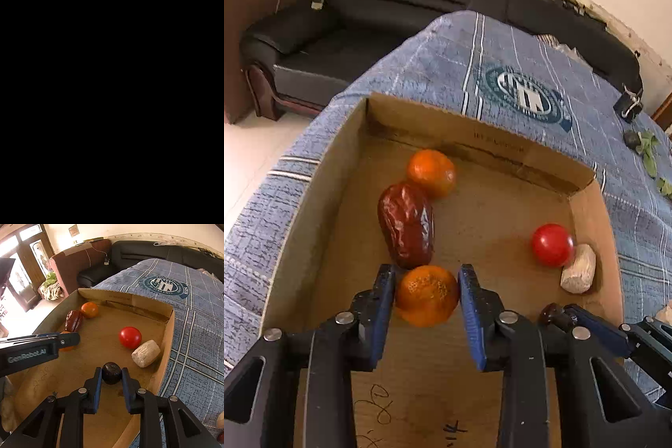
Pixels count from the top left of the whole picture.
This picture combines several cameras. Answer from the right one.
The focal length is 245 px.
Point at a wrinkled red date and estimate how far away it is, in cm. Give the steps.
Location: (406, 230)
Opposite edges: (382, 232), (432, 217)
Size in pixels = sqrt((432 - 382)**2 + (232 - 217)**2) = 52 px
Physical size ~ 2.8 cm
Depth = focal length * physical size / size in pixels = 245 * 2.8 / 52 = 13.2 cm
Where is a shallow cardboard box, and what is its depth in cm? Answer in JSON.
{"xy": [507, 147], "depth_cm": 17.6}
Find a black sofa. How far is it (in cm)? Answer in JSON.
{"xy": [388, 12], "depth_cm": 93.8}
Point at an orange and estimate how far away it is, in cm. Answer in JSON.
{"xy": [427, 295], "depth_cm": 10.4}
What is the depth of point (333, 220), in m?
0.138
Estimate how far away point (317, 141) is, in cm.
17.1
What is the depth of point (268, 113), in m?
1.068
